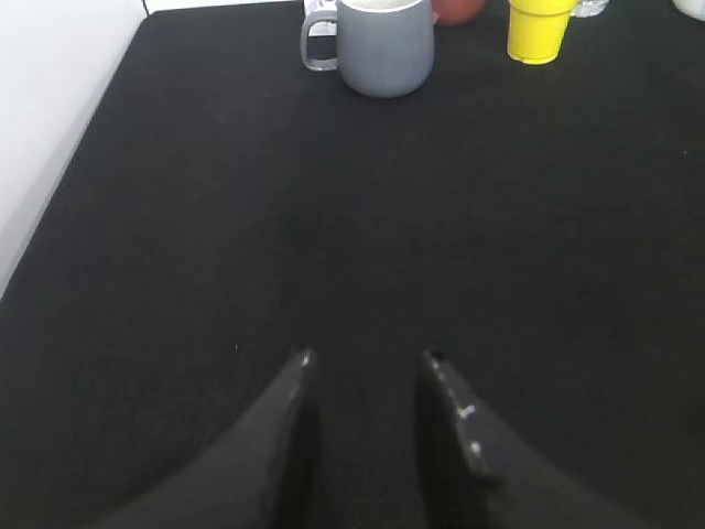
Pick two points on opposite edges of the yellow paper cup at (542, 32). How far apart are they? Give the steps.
Physical size ≈ 4.8 cm
Edge pixels: (509, 32), (564, 32)
Apparent size = 564 − 509 = 55 px
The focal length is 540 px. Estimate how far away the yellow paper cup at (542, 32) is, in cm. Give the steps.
Depth = focal length × physical size ÷ apparent size = 540 × 4.8 ÷ 55 = 47.1 cm
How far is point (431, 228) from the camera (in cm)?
38.3
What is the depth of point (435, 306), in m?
0.338
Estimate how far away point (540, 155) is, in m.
0.426
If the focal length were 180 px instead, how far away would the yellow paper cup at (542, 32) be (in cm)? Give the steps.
Depth = focal length × physical size ÷ apparent size = 180 × 4.8 ÷ 55 = 15.7 cm
